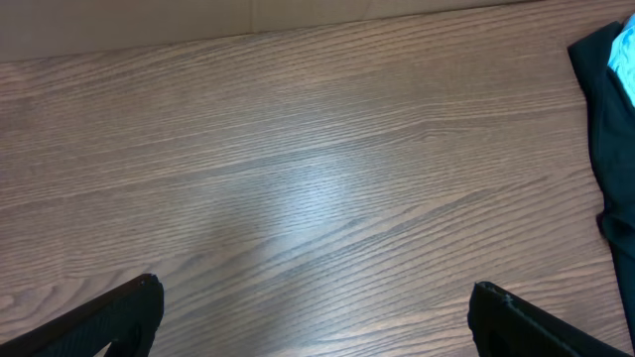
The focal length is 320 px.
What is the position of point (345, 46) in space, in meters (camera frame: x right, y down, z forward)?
(0.035, -0.174, 0.421)

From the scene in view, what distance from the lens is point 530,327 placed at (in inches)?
2.72

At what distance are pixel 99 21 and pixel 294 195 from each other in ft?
0.880

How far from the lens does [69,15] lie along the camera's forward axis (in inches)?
11.96

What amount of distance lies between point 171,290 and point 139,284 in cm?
29.3

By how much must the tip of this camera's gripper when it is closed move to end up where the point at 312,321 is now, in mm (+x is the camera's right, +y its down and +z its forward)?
(-6, 123, 259)

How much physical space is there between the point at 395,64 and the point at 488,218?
0.232 metres

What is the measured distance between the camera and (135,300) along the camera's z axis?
82 mm

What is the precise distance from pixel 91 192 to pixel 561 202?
0.573m

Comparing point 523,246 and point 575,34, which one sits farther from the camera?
point 575,34

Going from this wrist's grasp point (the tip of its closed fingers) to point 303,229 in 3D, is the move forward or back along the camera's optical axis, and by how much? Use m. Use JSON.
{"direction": "forward", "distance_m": 0.276}

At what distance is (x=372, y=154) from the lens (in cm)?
39.9

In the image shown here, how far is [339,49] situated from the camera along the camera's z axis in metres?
0.419

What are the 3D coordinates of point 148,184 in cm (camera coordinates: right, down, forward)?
(-18.9, 0.6, 35.7)

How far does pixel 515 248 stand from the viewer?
0.403m

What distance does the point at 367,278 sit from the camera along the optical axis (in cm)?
37.2

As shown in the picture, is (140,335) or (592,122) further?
(592,122)

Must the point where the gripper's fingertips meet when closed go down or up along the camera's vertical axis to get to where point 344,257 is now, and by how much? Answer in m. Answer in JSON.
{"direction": "down", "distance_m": 0.056}

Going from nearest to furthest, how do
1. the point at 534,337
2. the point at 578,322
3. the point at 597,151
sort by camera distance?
1. the point at 534,337
2. the point at 578,322
3. the point at 597,151

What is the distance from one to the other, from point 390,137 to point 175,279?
0.298 m

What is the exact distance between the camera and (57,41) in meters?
0.338

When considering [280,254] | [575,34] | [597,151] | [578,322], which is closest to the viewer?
[280,254]

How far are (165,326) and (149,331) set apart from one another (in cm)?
29.2

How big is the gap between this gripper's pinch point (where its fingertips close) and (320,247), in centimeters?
27.9

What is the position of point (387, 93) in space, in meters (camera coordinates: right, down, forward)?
(0.089, -0.111, 0.417)

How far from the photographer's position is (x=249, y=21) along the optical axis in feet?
1.231
